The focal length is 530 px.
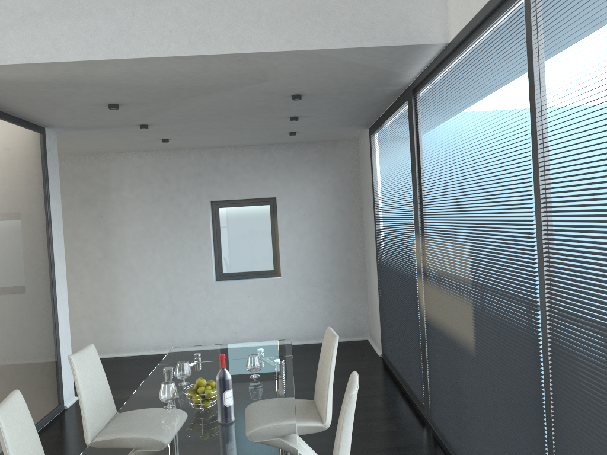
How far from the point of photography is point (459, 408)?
3.40 metres

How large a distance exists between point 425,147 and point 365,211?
292 cm

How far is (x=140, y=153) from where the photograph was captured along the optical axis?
6968mm

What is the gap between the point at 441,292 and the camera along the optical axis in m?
3.68

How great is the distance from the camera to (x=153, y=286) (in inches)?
276

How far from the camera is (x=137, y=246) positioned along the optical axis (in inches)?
275

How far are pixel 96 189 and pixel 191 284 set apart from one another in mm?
1771

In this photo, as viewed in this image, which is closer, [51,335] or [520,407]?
[520,407]

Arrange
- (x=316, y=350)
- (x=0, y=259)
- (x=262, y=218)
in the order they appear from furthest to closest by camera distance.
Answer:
(x=262, y=218) > (x=316, y=350) > (x=0, y=259)

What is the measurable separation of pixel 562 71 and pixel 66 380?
16.5 feet

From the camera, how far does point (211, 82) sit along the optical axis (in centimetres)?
373

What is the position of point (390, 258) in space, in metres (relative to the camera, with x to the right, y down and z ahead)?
(0.90, 0.32, 5.42)

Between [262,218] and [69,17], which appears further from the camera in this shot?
[262,218]

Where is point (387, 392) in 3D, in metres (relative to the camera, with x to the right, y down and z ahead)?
(0.79, 1.56, 4.97)

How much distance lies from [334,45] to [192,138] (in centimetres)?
333

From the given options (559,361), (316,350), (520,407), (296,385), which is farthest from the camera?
(316,350)

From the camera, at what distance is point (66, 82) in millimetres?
3518

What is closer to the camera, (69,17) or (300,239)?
(69,17)

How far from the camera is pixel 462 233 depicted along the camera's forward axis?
3.13 metres

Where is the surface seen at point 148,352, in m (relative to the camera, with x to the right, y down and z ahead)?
(-2.06, 1.67, 7.00)

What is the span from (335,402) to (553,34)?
369 centimetres

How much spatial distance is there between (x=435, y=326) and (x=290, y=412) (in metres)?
1.60

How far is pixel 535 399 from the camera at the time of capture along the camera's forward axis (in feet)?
7.62
